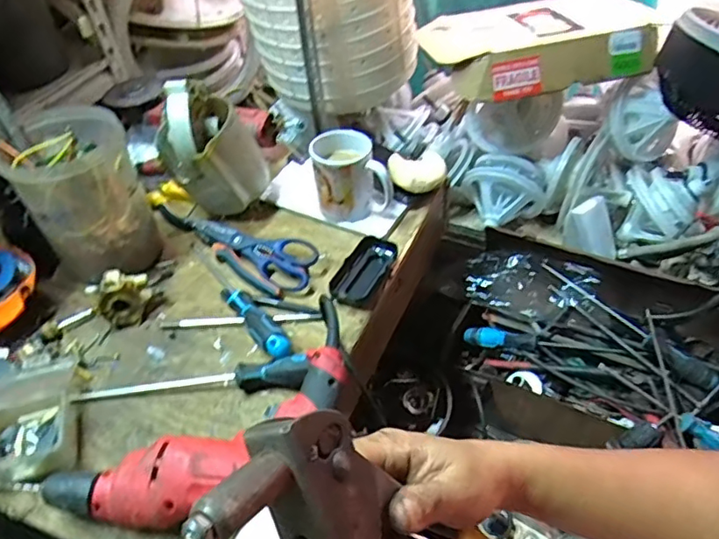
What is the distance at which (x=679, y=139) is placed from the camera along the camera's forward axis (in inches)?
40.36

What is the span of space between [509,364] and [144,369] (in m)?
0.549

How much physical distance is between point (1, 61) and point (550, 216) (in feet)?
3.027

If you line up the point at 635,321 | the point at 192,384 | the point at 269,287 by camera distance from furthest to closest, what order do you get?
the point at 635,321, the point at 269,287, the point at 192,384

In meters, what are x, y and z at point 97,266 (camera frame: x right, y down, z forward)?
(-0.329, -0.003, 0.747)

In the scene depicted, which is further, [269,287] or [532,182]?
[532,182]

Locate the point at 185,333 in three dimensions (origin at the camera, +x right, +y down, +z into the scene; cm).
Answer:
(-20.7, 7.8, 69.5)

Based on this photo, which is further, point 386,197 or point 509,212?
point 509,212

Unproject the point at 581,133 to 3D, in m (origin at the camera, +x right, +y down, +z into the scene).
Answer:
(0.438, -0.268, 1.127)

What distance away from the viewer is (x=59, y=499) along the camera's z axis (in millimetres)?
512

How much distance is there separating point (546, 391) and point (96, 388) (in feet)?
2.114

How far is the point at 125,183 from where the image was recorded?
71.3 cm

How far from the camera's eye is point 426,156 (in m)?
0.823

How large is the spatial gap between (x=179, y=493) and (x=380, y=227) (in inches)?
17.60

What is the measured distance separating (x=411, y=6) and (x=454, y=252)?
417mm

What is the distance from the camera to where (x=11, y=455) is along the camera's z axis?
0.583 meters

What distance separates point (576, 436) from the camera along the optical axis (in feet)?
2.715

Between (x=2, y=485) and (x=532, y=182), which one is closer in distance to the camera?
(x=2, y=485)

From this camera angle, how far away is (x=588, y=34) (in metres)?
0.851

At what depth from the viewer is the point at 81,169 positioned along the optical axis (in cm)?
66.4

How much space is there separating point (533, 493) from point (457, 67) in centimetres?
66.9

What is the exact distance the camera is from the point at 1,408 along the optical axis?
0.582 metres

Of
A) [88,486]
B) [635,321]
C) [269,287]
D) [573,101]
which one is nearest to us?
[88,486]
